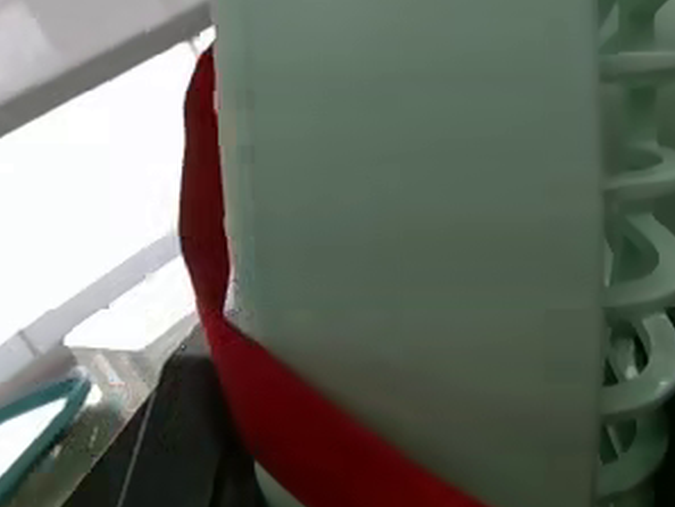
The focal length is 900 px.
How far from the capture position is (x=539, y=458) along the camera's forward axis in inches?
2.53

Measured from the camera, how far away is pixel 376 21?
0.199 ft

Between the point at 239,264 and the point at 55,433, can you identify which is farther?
the point at 55,433

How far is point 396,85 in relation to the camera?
0.198ft

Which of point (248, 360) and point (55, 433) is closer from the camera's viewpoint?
point (248, 360)

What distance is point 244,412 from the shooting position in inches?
2.55

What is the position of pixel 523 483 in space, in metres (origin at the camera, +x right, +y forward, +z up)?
(0.014, 0.065, -0.017)

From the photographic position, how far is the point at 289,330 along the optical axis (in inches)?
2.50

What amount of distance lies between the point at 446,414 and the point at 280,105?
0.03 m

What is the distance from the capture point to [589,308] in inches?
2.41

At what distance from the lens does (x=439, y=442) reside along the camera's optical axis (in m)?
0.06

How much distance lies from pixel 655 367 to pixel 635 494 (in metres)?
0.01

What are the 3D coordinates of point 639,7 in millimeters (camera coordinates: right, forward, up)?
(24, 69, 19)

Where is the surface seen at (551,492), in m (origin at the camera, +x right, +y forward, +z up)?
(0.016, 0.065, -0.018)

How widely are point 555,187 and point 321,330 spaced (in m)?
0.02

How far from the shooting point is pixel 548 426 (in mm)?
63

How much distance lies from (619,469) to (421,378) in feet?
0.06

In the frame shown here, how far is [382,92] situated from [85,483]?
0.04 meters

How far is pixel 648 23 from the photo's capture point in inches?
2.77
